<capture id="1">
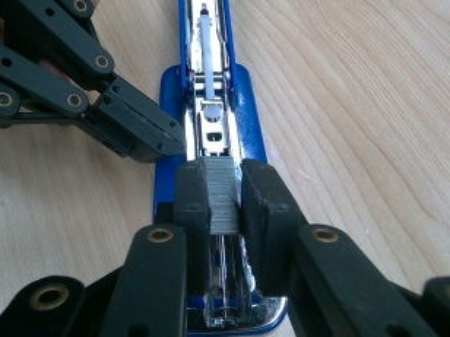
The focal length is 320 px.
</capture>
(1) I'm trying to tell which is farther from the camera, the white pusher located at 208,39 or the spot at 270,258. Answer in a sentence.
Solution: I'd go with the white pusher located at 208,39.
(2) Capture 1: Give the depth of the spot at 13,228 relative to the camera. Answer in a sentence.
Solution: It's roughly 14.2 cm from the lens.
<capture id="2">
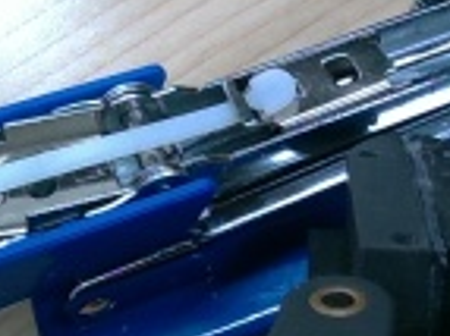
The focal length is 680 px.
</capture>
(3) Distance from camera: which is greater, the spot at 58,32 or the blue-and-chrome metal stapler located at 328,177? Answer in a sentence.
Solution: The more distant is the spot at 58,32.
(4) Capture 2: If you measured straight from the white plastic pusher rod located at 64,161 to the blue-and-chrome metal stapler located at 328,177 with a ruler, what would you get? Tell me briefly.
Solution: ~3.8 cm
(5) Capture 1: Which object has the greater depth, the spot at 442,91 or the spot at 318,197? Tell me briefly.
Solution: The spot at 442,91, by depth.
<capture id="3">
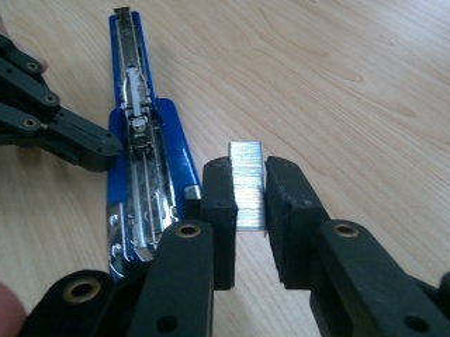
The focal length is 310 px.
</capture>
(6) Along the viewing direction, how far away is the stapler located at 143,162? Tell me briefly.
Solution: Roughly 17.5 cm from the viewpoint.
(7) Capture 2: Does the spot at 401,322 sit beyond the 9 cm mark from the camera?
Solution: No
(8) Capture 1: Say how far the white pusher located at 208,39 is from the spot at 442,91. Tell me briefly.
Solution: Best guess: 13.7 cm.
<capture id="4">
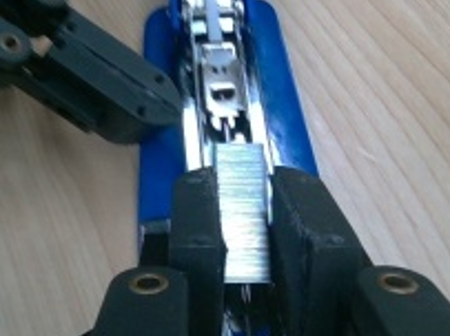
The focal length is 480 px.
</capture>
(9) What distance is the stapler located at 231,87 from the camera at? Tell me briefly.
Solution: 13.7 cm or so.
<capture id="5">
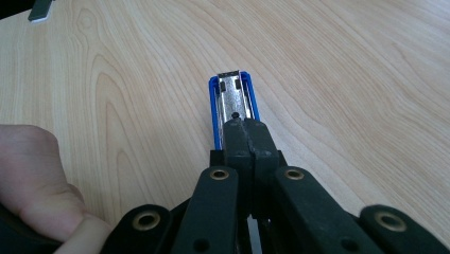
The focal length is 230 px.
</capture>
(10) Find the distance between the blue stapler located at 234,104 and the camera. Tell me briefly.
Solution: Approximately 11.7 cm.
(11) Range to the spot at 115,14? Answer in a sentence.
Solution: I'd say 25.9 cm.
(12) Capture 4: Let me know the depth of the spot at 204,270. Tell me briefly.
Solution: About 7.4 cm from the camera.
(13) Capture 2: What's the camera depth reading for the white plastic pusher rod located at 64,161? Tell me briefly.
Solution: Looks like 9.9 cm.
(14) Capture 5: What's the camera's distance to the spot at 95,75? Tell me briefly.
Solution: Estimated at 20.8 cm.
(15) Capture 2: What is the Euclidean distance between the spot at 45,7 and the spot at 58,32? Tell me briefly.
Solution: Just about 0.9 cm.
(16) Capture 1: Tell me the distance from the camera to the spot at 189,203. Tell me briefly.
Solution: 7.6 cm.
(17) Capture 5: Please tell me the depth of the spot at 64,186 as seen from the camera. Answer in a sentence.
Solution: I'd estimate 7.9 cm.
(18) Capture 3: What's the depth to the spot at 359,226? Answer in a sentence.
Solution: The camera is 7.2 cm from the spot at 359,226.
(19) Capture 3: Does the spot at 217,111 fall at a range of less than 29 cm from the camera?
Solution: Yes
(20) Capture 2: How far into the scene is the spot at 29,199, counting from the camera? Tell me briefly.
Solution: Maybe 9.6 cm.
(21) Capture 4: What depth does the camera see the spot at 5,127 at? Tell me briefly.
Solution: Close to 16.7 cm.
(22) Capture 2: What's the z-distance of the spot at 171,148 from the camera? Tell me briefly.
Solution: Depth: 9.9 cm.
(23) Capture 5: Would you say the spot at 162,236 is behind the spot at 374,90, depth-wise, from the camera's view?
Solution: No
